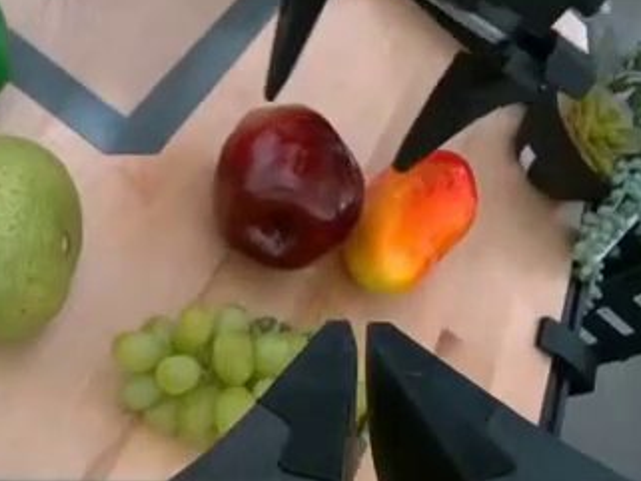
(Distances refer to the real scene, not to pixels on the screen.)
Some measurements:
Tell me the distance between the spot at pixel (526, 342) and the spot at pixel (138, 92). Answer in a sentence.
The distance is about 29.9 centimetres.
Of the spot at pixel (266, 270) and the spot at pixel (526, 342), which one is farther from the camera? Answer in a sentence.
The spot at pixel (526, 342) is deeper.
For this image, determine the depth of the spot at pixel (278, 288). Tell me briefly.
35.5 centimetres from the camera.
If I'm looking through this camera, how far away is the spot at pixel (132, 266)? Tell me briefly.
Roughly 31.5 centimetres from the viewpoint.
